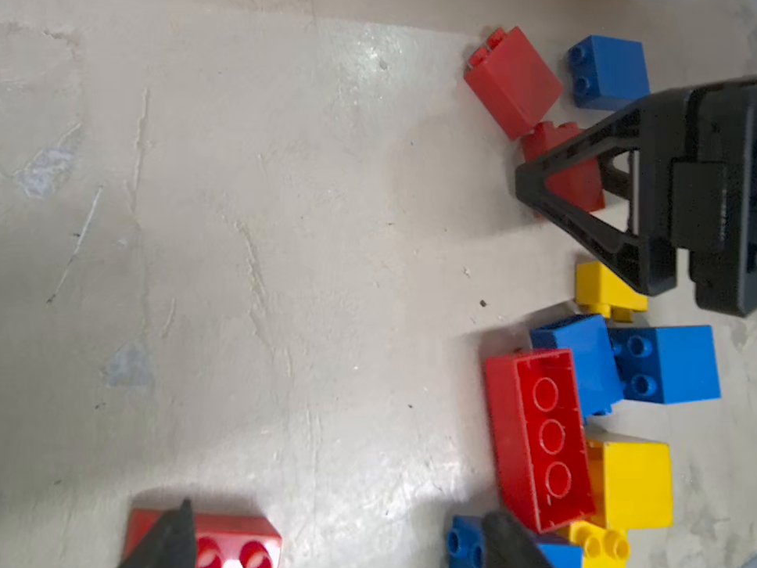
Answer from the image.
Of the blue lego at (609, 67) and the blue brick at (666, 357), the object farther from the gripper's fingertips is the blue lego.
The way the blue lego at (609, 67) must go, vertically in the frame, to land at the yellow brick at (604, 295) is down.
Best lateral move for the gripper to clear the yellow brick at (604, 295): left.
